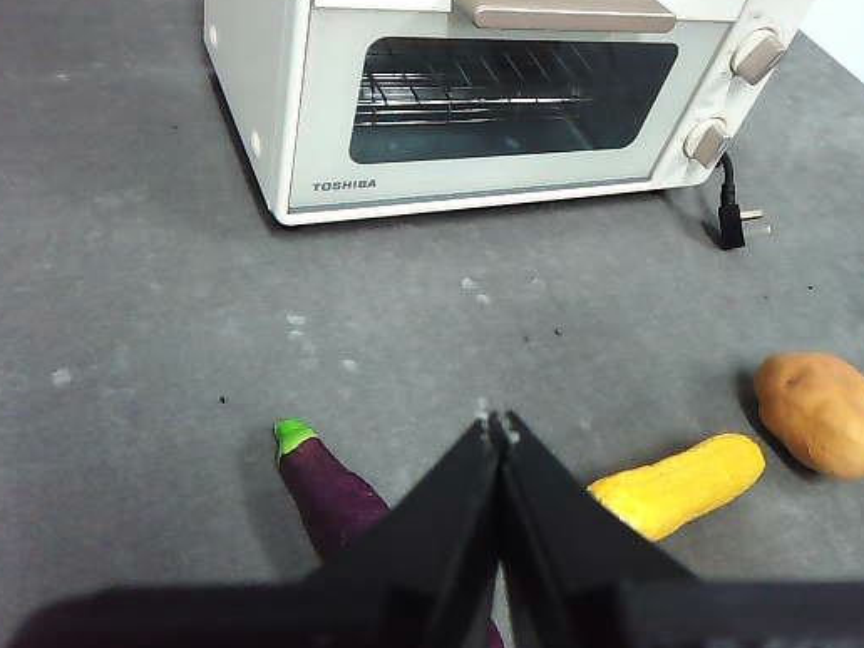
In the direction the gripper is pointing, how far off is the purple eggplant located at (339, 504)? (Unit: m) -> 0.194 m
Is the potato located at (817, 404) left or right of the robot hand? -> Right
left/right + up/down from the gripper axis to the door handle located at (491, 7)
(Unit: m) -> Left by 0.004 m and up by 0.067 m
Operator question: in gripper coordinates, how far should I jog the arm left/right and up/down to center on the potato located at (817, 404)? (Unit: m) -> Right by 0.193 m and down by 0.160 m
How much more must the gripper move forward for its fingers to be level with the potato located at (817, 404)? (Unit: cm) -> 30.4 cm
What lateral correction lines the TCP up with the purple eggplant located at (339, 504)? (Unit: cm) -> Left by 7.6 cm
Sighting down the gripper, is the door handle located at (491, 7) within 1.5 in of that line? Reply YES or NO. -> NO
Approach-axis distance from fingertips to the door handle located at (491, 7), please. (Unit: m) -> 0.311 m
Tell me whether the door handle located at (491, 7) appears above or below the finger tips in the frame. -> Above
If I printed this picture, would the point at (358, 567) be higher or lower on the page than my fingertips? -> Lower
